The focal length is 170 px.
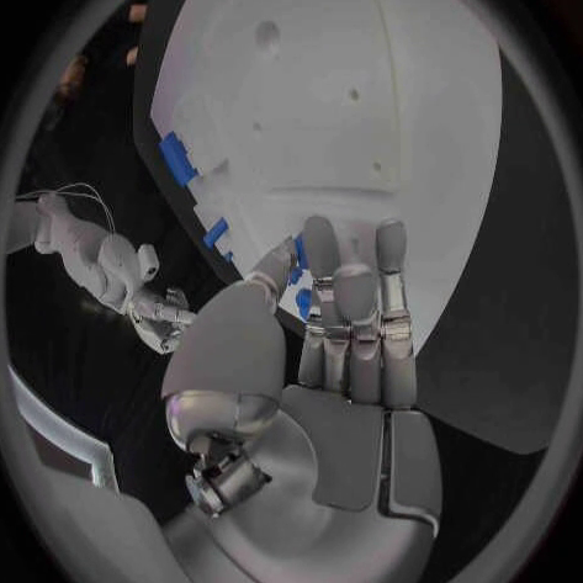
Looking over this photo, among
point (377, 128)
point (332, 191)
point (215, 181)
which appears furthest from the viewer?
point (215, 181)

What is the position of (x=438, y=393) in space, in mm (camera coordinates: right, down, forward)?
(227, 128, 181)

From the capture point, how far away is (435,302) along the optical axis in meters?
0.113

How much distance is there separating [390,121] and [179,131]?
21.3 centimetres

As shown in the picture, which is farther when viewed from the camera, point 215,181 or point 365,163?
point 215,181

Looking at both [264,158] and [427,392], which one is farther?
[427,392]

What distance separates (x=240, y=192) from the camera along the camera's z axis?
0.159 m

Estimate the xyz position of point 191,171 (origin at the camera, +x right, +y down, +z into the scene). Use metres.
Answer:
(-0.123, -0.117, 0.166)

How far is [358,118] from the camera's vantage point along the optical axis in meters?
0.069

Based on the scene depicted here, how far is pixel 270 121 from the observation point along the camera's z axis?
0.310 feet

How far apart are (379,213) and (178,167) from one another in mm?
217

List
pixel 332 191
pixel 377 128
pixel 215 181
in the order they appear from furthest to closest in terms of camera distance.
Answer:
pixel 215 181, pixel 332 191, pixel 377 128

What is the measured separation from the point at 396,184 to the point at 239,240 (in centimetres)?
18.9

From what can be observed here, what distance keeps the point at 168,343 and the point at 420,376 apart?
431 mm

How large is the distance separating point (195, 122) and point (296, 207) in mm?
130

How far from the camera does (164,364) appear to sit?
3.137ft

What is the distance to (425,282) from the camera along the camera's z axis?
10.9cm

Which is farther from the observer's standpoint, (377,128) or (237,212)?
(237,212)

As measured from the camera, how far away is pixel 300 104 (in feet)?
0.257

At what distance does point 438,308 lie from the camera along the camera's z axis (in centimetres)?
11.4

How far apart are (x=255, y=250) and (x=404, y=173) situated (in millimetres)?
176

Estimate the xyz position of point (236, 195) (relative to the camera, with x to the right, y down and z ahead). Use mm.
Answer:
(-60, -83, 166)

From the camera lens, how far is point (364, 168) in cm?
8.5
